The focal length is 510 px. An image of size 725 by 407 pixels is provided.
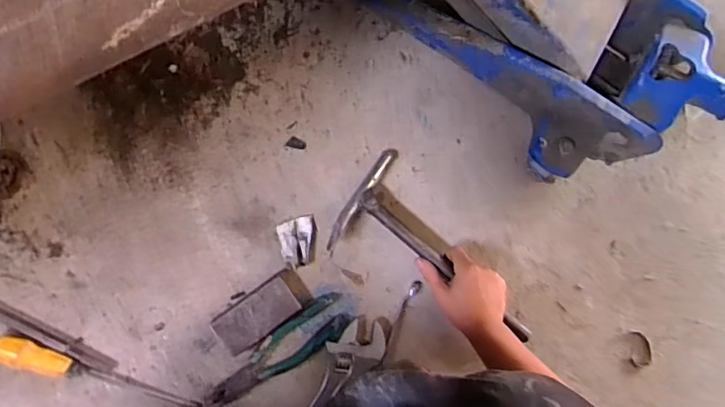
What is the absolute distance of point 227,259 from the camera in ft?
2.231

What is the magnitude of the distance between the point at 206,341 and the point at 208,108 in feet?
1.007

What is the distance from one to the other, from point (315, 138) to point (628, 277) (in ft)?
1.645

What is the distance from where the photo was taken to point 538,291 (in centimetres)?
74.3

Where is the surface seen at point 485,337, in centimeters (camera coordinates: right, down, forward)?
(15.2, 16.4, 63.1)

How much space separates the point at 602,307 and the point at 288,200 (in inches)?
18.86

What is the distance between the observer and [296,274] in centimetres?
69.0

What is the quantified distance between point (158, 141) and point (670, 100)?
0.636 meters

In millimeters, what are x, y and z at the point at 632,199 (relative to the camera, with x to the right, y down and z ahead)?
(403, -6, 765)

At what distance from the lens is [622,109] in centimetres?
61.0

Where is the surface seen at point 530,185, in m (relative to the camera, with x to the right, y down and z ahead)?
(0.247, -0.026, 0.753)

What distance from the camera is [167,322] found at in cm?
66.3

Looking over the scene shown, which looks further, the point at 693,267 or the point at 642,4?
the point at 693,267

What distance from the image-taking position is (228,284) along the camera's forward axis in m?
0.680

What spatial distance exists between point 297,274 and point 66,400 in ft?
1.060

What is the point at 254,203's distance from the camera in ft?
2.257

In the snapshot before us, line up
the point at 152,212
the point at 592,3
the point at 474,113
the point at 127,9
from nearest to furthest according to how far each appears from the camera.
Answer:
the point at 127,9 → the point at 592,3 → the point at 152,212 → the point at 474,113

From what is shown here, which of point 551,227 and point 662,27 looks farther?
point 551,227

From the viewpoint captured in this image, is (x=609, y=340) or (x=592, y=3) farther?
(x=609, y=340)

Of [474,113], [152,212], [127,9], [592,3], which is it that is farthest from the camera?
[474,113]

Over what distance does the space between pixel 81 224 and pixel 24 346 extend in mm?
156

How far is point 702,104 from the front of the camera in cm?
62.3

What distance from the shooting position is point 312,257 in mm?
695
